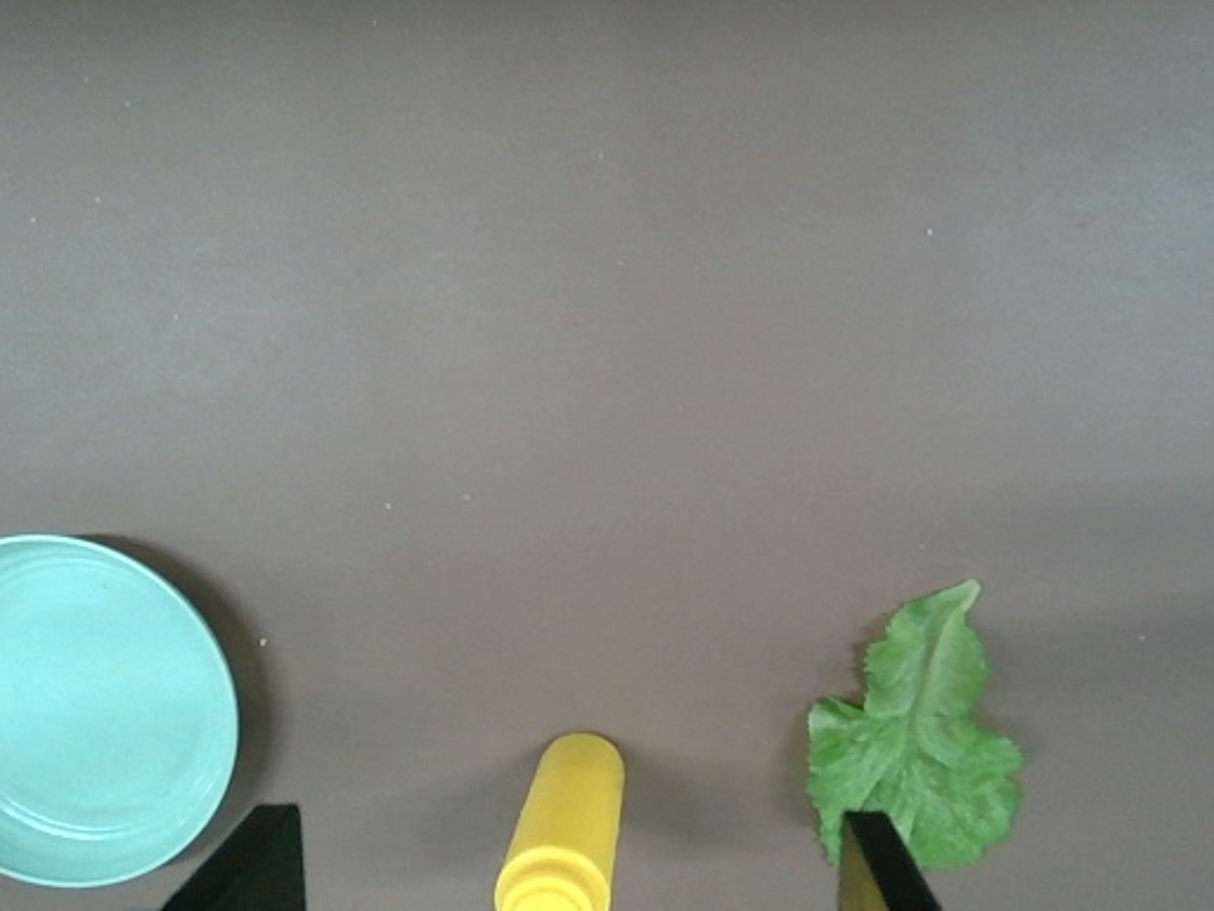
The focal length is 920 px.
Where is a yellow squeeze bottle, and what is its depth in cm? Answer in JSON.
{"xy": [552, 897], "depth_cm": 36.1}
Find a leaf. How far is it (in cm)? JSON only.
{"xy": [909, 756], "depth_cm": 48.8}
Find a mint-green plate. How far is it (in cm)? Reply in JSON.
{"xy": [57, 713], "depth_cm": 51.2}
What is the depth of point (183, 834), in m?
0.50
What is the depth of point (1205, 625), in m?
0.48
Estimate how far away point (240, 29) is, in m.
0.46
